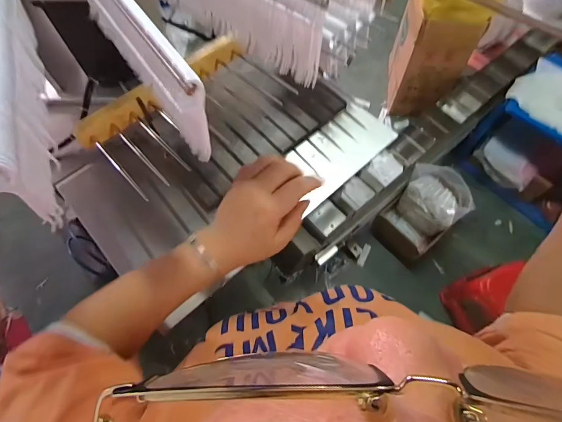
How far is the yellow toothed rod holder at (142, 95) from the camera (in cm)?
45.1
